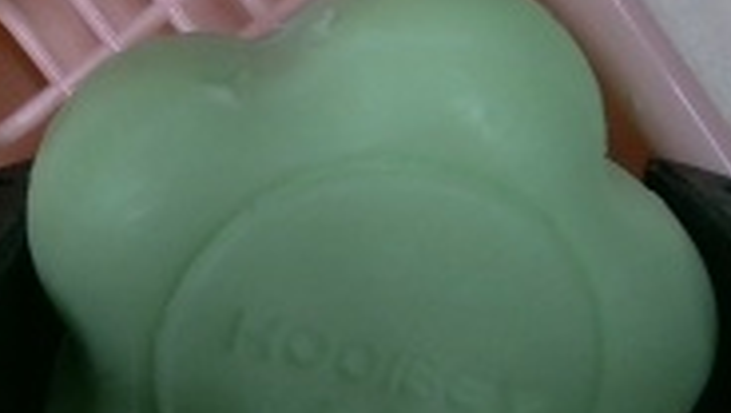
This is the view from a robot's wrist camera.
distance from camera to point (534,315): 6.8 cm
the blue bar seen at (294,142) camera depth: can't see any blue bar
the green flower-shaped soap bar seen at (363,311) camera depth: 6.7 cm
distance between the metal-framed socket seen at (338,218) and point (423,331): not in view
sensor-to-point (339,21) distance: 6.7 cm
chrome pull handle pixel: no chrome pull handle in this image
